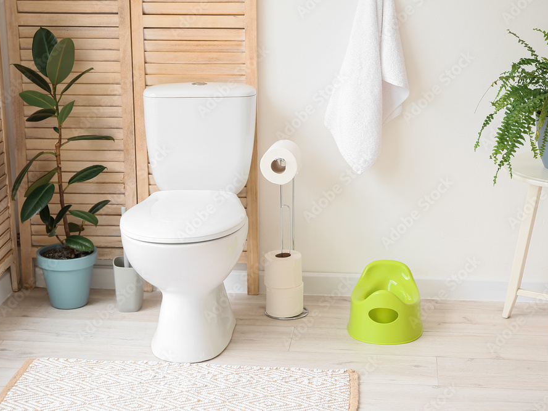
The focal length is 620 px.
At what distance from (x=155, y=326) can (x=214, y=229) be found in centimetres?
60

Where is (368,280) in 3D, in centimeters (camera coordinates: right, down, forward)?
(34, 27, 224)

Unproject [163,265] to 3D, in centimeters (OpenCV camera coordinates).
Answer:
(-32, 18, 178)

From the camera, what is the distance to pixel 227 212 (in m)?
1.92

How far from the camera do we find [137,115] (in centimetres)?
229

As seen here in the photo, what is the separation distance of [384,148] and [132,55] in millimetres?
977

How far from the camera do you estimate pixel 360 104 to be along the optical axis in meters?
2.11

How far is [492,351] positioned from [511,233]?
1.66 ft

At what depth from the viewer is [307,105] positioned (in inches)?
88.8

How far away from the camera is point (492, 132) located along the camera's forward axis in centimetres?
220

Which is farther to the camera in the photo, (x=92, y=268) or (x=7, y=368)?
(x=92, y=268)

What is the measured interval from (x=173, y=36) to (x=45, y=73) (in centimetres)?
47

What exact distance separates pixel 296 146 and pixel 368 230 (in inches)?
18.6

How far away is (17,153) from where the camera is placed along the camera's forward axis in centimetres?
235

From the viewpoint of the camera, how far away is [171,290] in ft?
6.21

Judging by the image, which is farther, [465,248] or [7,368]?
[465,248]

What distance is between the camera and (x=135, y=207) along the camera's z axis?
6.53 ft

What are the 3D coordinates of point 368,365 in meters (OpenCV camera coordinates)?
(0.30, 0.50, 1.94)

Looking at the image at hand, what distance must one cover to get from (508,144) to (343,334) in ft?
2.80

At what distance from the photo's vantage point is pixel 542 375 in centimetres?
187

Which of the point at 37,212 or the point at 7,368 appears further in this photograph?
the point at 37,212
